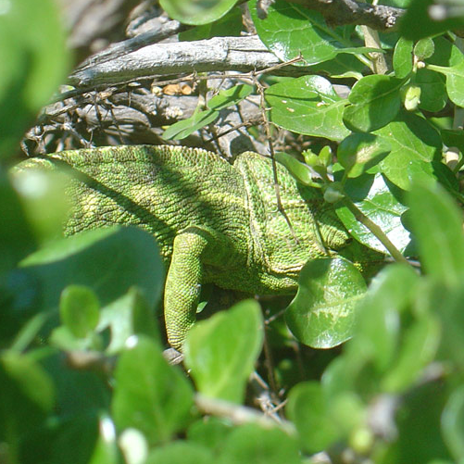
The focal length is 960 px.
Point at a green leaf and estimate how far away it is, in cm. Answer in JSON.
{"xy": [97, 266], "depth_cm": 29.1}
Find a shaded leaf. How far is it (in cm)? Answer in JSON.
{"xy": [225, 351], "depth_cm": 27.0}
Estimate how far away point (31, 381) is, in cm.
26.1
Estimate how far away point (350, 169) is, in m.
0.404
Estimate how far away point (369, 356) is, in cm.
24.7
